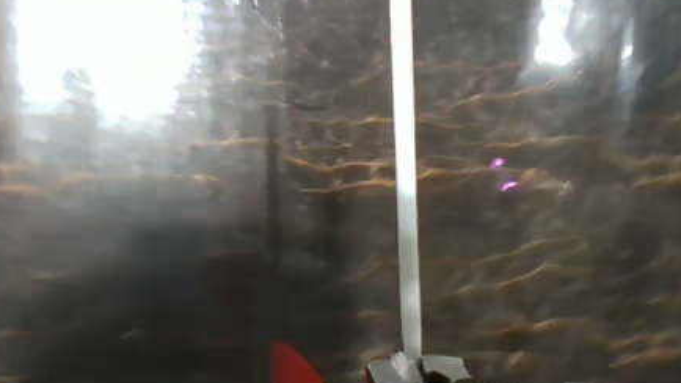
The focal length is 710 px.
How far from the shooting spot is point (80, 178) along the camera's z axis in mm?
476

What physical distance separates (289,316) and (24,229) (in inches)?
7.77

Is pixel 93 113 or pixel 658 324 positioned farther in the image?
pixel 658 324

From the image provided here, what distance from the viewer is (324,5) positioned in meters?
0.510

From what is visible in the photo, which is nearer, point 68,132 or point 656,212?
point 68,132

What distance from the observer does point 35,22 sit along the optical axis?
1.507 feet

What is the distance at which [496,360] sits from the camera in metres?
0.581

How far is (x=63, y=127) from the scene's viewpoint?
1.542 ft

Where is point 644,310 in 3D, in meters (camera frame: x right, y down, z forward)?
(0.253, 0.100, 0.613)

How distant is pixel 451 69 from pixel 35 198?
1.024ft

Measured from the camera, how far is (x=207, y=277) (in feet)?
1.663

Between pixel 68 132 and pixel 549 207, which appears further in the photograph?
pixel 549 207

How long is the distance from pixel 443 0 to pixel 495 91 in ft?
0.259

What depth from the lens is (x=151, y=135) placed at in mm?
486

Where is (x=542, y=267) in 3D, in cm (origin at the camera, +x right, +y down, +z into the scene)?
(16.1, 6.1, 58.2)

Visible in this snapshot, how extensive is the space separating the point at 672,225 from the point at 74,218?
475 mm

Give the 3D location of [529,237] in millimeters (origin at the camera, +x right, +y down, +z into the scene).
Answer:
(150, 37, 576)

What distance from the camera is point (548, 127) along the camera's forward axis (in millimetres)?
568

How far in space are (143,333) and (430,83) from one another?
0.279 m

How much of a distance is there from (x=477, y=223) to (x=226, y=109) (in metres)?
0.214

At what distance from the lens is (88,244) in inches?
18.97

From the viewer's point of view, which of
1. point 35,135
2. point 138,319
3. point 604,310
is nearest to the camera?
point 35,135

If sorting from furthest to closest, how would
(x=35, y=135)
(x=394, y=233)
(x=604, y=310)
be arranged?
(x=604, y=310) > (x=394, y=233) > (x=35, y=135)
